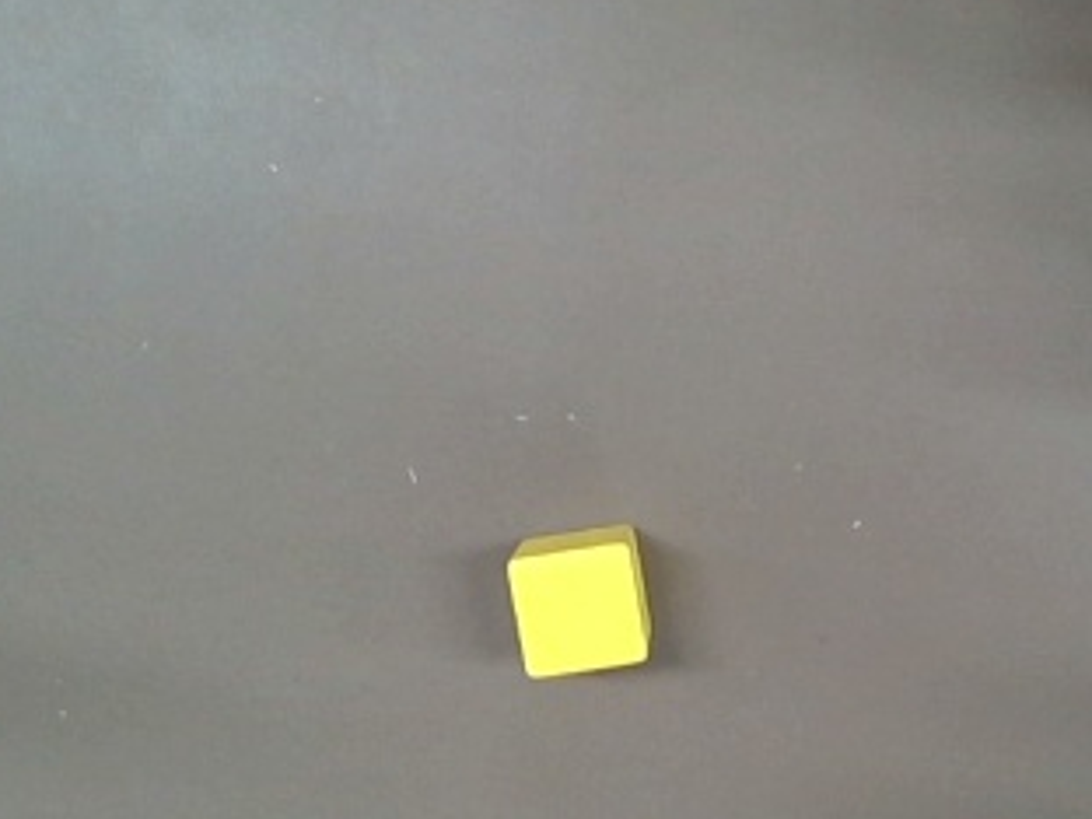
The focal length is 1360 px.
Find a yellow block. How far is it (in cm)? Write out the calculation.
Pixel: (575, 586)
Edges: (569, 532), (590, 671)
Apparent size = √((590 − 569)² + (671 − 532)²) = 141 px
True size ≈ 5.6 cm
Depth = focal length × true size ÷ apparent size = 1360 × 5.6 ÷ 141 = 54.0 cm
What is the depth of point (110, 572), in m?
0.596
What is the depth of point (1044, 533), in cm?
58.2
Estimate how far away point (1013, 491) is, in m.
0.581
